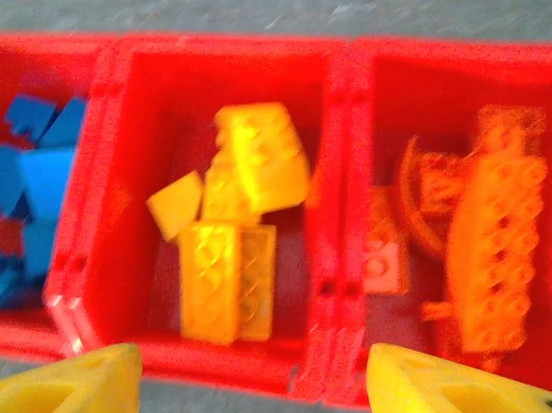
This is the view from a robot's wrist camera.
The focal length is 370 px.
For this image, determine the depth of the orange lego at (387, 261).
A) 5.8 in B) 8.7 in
B

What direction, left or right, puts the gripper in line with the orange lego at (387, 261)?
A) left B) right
B

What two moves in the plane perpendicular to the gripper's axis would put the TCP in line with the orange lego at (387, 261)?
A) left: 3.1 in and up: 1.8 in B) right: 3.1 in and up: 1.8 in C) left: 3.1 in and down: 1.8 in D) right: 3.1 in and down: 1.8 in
D

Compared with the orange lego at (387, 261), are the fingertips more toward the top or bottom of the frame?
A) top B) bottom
B

